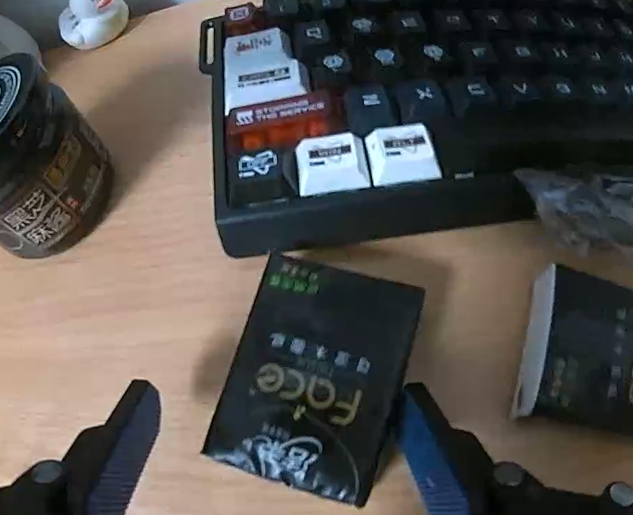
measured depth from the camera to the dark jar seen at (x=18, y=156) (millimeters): 113
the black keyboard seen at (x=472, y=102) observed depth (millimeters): 132
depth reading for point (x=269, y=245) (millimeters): 140
